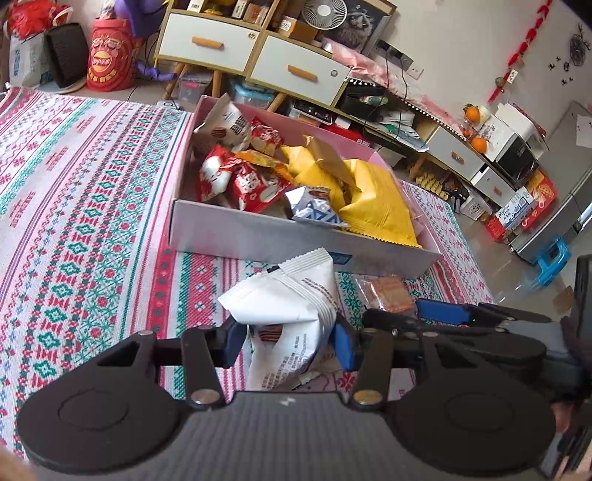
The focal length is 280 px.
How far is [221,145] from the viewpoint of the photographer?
227 mm

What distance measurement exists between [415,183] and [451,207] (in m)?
0.322

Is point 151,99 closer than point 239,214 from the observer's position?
No

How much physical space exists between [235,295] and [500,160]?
6.008 ft

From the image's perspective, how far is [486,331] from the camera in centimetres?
13.1

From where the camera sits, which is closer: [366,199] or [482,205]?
[366,199]

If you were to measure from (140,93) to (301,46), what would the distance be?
0.698 meters

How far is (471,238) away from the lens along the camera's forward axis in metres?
1.440

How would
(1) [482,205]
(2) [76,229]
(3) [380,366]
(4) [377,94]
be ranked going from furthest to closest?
1. (1) [482,205]
2. (4) [377,94]
3. (2) [76,229]
4. (3) [380,366]

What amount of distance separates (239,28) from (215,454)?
1.146 m

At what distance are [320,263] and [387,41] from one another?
1472mm

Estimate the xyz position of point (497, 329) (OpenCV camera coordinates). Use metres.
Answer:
(0.136, 0.049, 0.135)

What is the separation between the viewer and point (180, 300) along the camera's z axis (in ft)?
0.551

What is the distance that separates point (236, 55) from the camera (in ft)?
2.794

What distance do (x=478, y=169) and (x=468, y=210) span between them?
31.6 cm

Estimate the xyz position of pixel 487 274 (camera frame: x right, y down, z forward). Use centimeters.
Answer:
(116.0, 12.4, 128.7)

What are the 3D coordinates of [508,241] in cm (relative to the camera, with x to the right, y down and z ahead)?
(173.0, -9.1, 164.9)

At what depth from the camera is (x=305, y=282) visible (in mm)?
145

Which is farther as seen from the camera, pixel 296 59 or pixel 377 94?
pixel 377 94

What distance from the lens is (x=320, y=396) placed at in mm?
61

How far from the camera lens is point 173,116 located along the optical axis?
11.76 inches

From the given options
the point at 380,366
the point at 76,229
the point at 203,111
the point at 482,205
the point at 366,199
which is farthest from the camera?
the point at 482,205

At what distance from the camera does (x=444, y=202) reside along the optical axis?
47.4 centimetres
